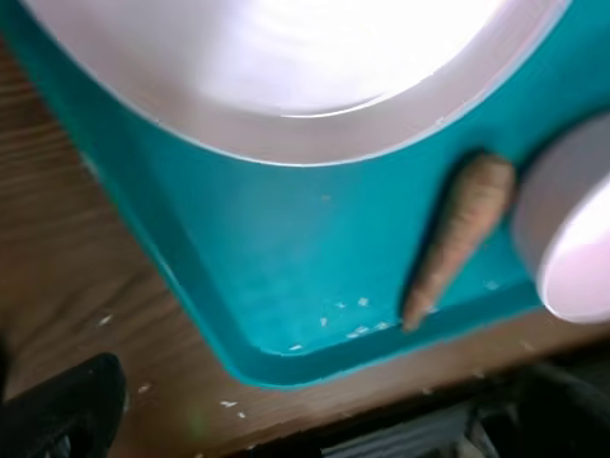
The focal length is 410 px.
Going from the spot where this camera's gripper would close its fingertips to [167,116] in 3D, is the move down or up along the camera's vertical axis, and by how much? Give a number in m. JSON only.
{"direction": "up", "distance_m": 0.074}

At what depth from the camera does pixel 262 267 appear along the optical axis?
0.220 metres

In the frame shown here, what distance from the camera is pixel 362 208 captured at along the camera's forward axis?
8.23 inches

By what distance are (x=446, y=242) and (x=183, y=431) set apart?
23.2 cm

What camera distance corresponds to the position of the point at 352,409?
0.329 meters

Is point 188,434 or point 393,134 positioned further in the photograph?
point 188,434

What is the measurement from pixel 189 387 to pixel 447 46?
24.5cm

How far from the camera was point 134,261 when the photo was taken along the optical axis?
0.667ft

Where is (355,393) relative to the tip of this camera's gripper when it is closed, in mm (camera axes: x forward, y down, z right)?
(220, 93, 36)

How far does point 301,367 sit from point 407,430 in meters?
0.145

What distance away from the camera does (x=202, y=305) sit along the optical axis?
8.38 inches

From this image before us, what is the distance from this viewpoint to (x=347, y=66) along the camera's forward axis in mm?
160

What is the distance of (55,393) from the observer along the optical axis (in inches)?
2.92

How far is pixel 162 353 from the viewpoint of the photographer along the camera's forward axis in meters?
0.246

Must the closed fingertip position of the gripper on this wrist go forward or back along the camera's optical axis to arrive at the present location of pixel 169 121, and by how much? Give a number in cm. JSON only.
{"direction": "forward", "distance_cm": 5.4}

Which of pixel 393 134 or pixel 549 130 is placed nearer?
pixel 393 134

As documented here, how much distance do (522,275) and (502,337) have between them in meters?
0.068

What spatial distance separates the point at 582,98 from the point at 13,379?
33.6 cm

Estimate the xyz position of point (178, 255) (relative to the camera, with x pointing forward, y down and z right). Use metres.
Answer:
(0.195, 0.012, -0.059)

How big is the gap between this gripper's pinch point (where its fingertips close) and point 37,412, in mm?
54

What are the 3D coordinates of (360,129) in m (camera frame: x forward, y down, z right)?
(0.168, -0.041, 0.023)

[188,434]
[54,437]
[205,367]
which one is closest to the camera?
[54,437]

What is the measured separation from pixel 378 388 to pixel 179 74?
26.7 cm

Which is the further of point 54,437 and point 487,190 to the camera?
point 487,190

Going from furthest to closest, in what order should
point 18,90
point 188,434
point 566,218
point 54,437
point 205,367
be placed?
1. point 188,434
2. point 205,367
3. point 566,218
4. point 18,90
5. point 54,437

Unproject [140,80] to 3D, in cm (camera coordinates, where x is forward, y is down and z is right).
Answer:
(14.4, -5.1, -5.6)

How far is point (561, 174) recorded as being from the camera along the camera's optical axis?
0.194 m
